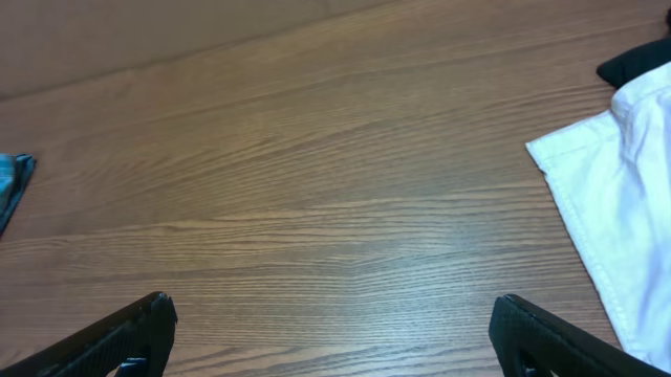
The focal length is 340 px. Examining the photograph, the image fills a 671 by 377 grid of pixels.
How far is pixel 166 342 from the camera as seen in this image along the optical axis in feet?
0.30

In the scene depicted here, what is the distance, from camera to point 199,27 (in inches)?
24.66

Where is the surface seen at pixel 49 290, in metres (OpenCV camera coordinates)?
(-0.408, 0.149, 0.486)

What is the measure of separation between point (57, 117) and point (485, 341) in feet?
2.85

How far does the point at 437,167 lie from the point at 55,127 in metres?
0.76

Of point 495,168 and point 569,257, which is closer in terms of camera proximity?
point 569,257

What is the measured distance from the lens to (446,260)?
1.171 feet

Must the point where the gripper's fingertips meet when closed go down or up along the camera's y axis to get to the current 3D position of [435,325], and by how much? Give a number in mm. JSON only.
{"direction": "down", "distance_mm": 100}

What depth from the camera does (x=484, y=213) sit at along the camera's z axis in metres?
0.37

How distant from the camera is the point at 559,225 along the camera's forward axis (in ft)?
1.12

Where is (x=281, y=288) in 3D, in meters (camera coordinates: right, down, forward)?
(-0.059, 0.117, 0.392)

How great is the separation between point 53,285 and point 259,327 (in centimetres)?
34.2

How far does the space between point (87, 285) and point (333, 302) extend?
360 mm

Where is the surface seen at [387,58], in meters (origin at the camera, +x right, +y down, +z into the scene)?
(0.084, -0.198, 0.521)

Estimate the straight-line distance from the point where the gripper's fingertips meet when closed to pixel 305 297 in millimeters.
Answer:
300

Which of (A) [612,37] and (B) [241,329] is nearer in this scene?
(B) [241,329]

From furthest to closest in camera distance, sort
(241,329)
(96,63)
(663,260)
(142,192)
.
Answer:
(96,63) → (142,192) → (241,329) → (663,260)

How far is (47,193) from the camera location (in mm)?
594

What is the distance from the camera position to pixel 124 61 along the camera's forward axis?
0.70m

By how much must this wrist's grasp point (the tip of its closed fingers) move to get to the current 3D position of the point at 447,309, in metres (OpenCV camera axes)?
(0.113, 0.086, 0.240)

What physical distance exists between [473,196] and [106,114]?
68.2 centimetres

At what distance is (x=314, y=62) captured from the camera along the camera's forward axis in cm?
56.4

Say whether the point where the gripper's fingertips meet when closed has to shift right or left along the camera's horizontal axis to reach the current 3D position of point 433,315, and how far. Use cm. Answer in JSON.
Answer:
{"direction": "right", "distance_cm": 10.0}

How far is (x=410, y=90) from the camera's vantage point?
1.570ft

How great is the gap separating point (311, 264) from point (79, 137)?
1.846ft

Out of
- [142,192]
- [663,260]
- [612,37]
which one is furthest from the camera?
[142,192]
